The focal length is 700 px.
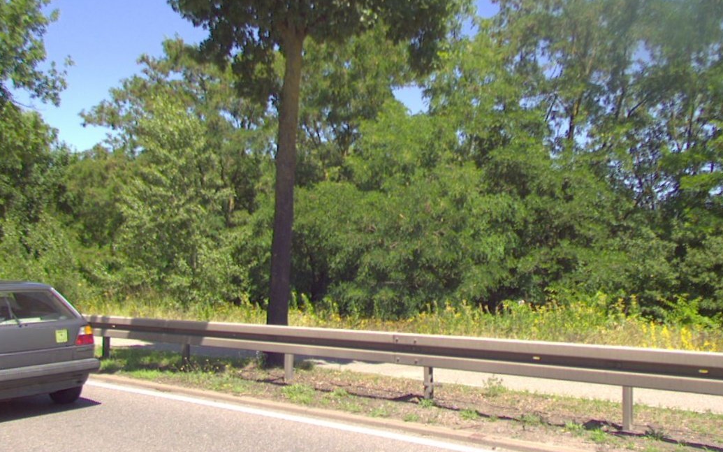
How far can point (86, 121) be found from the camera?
1096 inches

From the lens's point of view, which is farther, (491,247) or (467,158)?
(467,158)

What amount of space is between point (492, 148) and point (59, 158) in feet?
106

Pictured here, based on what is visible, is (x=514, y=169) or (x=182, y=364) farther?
(x=514, y=169)

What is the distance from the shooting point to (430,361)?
6.61m

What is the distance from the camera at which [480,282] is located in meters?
18.2

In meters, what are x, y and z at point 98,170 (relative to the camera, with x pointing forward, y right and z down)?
(33.28, -12.61, -2.56)

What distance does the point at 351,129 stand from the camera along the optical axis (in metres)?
25.1

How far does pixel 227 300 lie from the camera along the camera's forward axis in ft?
76.1

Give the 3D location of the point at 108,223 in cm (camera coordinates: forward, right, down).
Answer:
(3396, -1243, -11)

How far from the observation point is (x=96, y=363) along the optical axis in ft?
19.9

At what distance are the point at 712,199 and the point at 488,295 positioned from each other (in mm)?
6482

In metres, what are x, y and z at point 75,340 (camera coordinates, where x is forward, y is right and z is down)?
(5.92, -2.47, 0.96)

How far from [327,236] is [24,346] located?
54.6 ft

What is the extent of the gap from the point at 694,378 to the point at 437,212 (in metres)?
13.6

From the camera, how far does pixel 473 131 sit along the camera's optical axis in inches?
779

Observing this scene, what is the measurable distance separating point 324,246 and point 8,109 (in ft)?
28.0

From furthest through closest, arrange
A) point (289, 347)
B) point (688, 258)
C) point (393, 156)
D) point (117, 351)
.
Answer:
point (393, 156) > point (688, 258) > point (289, 347) > point (117, 351)

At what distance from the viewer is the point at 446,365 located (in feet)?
21.2

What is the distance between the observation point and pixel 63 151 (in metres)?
43.6

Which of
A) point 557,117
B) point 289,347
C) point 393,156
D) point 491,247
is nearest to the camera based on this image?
point 289,347

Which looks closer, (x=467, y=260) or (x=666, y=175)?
(x=467, y=260)

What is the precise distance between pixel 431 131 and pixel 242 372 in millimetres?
13695
